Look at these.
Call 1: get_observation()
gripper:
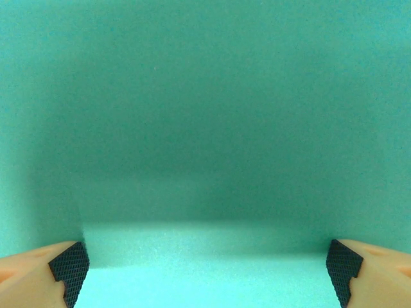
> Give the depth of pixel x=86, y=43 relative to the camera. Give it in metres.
From the look of it, pixel x=86, y=43 is 0.074 m from the camera.
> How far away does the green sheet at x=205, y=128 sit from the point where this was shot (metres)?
From where the picture was taken, the green sheet at x=205, y=128 is about 0.081 m away.
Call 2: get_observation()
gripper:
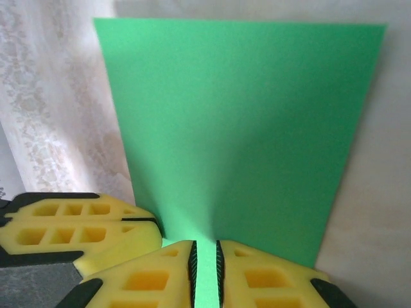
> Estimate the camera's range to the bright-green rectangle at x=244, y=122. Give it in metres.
From the look of it, the bright-green rectangle at x=244, y=122 is 0.070 m from the camera.
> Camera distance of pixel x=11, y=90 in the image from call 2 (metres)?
Relative to the camera, pixel x=11, y=90 in the image from call 2 sits at a depth of 0.314 m.
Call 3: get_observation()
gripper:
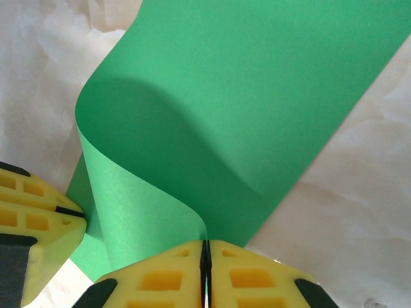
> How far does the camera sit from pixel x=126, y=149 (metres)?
Along the camera's viewing axis, pixel x=126, y=149 is 0.119 m out.
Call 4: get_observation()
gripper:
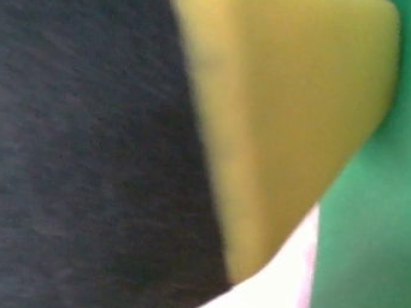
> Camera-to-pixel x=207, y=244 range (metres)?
In this image, the depth of pixel x=207, y=244 is roughly 0.053 m.
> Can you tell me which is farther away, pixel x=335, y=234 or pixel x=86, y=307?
In this photo, of pixel x=335, y=234 and pixel x=86, y=307, the more distant one is pixel x=335, y=234.
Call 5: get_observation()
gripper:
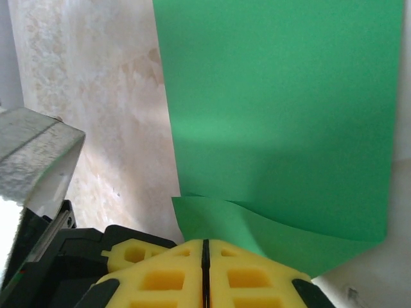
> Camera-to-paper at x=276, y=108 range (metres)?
The depth of the paper at x=276, y=108 is 0.091 m.
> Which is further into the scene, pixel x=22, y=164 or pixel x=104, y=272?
Given pixel x=22, y=164 and pixel x=104, y=272, the farther one from the lens is pixel x=104, y=272.
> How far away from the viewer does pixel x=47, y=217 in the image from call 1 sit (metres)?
The range from the camera to pixel x=47, y=217 in the image from call 1 is 0.089 m.
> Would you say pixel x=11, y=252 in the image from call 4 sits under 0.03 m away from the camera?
no
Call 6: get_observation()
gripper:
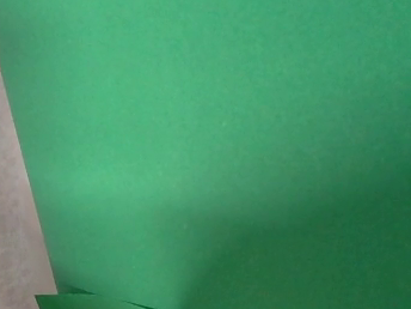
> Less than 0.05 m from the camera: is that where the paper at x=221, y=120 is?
no
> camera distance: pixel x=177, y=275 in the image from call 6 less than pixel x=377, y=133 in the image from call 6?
no
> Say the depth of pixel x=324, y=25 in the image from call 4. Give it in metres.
The z-distance from the camera to pixel x=324, y=25 in the image from call 4 is 0.052 m.
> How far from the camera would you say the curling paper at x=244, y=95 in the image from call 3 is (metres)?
The curling paper at x=244, y=95 in the image from call 3 is at a depth of 0.097 m.
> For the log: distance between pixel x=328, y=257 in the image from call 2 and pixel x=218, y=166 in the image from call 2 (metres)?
The estimated distance from pixel x=218, y=166 in the image from call 2 to pixel x=328, y=257 in the image from call 2 is 0.040 m.
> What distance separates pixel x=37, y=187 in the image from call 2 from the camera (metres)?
From where the picture was taken, pixel x=37, y=187 in the image from call 2 is about 0.411 m away.
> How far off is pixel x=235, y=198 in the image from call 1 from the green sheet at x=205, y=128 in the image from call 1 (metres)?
A straight line from the green sheet at x=205, y=128 in the image from call 1 to pixel x=235, y=198 in the image from call 1 would be 0.026 m long.
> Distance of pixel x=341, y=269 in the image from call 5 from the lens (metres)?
Pixel x=341, y=269 in the image from call 5 sits 0.083 m from the camera.
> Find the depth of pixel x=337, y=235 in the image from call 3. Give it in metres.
The photo places pixel x=337, y=235 in the image from call 3 at a depth of 0.091 m.
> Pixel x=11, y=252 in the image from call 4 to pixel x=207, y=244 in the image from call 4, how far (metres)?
The direct distance between pixel x=11, y=252 in the image from call 4 and pixel x=207, y=244 in the image from call 4 works out to 0.020 m.
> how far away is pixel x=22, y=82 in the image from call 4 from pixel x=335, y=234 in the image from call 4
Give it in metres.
The 3D distance between pixel x=335, y=234 in the image from call 4 and pixel x=22, y=82 in the image from call 4 comes to 0.063 m.
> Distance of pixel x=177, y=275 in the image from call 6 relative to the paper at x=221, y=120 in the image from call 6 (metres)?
From the paper at x=221, y=120 in the image from call 6 to pixel x=177, y=275 in the image from call 6 it is 0.033 m.
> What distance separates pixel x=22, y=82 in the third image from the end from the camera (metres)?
The camera is separated from pixel x=22, y=82 in the third image from the end by 0.041 m.
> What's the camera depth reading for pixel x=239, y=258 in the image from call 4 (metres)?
Measured from the camera, pixel x=239, y=258 in the image from call 4 is 0.054 m away.
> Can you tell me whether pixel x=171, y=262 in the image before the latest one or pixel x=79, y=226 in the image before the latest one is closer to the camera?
Comparing pixel x=171, y=262 in the image before the latest one with pixel x=79, y=226 in the image before the latest one, the nearer to the camera is pixel x=171, y=262 in the image before the latest one.
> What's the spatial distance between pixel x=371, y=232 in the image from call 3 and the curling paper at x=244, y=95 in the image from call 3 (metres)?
The distance of pixel x=371, y=232 in the image from call 3 from the curling paper at x=244, y=95 in the image from call 3 is about 0.067 m.
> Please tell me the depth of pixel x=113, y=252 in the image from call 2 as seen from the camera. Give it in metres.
Pixel x=113, y=252 in the image from call 2 appears at a camera distance of 0.101 m.
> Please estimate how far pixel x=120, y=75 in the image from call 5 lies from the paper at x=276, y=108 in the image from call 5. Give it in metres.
The distance from pixel x=120, y=75 in the image from call 5 to the paper at x=276, y=108 in the image from call 5 is 0.128 m.
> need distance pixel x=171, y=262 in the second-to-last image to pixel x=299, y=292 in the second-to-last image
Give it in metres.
Taking depth into account, pixel x=171, y=262 in the second-to-last image and pixel x=299, y=292 in the second-to-last image are 0.035 m apart.
